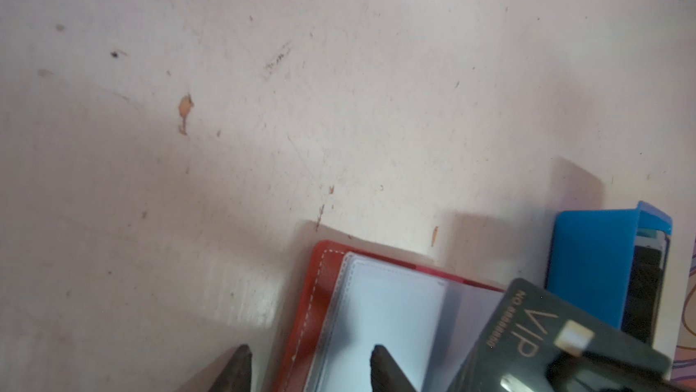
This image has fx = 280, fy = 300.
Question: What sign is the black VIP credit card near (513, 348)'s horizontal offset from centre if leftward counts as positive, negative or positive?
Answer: negative

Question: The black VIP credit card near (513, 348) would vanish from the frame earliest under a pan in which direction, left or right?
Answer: left

